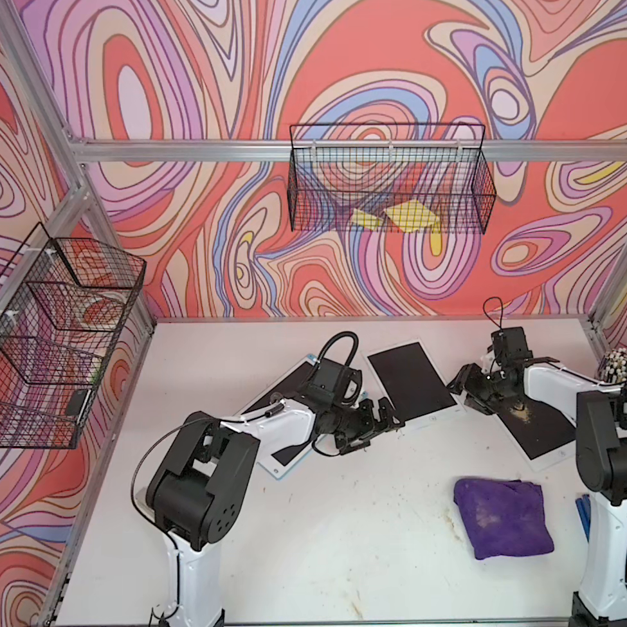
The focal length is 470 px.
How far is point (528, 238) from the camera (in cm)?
110.3
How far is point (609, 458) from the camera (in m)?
0.575
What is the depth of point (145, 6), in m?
0.757
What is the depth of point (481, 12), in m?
0.776
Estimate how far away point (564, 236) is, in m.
1.094
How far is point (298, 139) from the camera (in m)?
0.921
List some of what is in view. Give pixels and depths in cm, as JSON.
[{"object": "purple microfiber cloth", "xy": [502, 517], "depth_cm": 84.9}, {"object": "yellow cloth in basket", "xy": [410, 215], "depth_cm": 92.5}]
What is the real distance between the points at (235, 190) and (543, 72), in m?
0.628
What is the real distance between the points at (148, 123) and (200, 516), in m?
0.760
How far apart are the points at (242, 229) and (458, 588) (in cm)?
86.1
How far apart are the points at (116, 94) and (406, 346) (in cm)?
78.2
